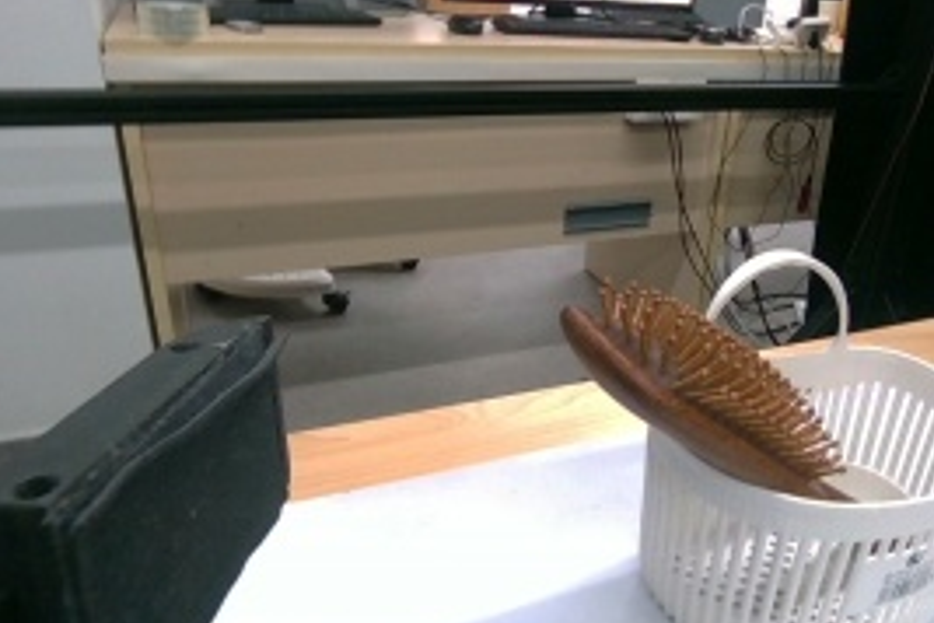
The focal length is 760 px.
1. what depth is the brown wooden paddle hairbrush @ 680,372 at
Write numbers in words.
twenty-seven centimetres
2. What is the depth value of the basket @ 799,582? Write numbers in words.
thirty centimetres
3. Measure longest side of the brown wooden paddle hairbrush @ 680,372. Write numbers in words.
eleven centimetres
